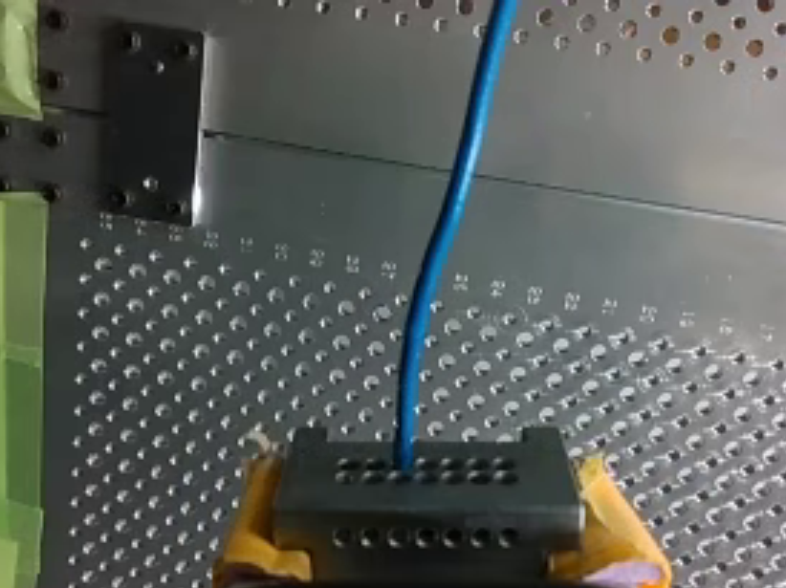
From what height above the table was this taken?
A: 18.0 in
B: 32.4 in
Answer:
A
